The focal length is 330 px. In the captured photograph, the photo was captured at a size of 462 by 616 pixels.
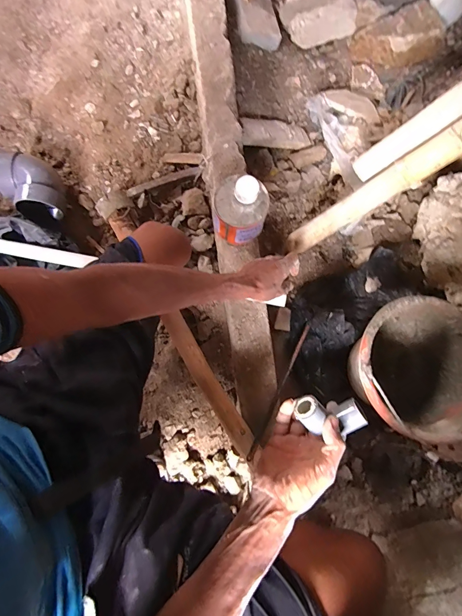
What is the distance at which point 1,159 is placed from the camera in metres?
0.701

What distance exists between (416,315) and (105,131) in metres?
0.800

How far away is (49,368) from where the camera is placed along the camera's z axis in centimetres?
41.5

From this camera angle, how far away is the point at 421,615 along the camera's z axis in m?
0.427

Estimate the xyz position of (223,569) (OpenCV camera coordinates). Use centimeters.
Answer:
(-0.7, 27.4, 35.2)

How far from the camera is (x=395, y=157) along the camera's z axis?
0.559m

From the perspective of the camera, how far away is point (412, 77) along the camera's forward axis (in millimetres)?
856

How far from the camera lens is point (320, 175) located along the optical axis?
2.680 ft

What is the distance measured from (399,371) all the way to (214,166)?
0.588 m

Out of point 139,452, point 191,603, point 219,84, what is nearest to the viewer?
point 191,603

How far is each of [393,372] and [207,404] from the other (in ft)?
1.333

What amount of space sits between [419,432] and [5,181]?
925 mm

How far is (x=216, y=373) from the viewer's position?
676mm

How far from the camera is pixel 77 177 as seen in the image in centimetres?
76.9

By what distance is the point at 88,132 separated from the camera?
2.583 feet

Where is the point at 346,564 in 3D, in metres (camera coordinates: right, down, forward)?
(0.138, 0.306, 0.400)

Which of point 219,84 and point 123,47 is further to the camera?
point 123,47

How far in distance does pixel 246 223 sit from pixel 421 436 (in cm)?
45.5

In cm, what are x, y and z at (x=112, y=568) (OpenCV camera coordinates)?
(-12.8, 28.2, 36.2)

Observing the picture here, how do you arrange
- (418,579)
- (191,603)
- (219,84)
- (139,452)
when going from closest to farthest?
1. (191,603)
2. (139,452)
3. (418,579)
4. (219,84)

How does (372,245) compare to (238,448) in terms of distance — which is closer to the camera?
(238,448)

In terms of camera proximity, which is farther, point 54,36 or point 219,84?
point 54,36

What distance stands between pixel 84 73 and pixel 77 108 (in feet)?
0.317
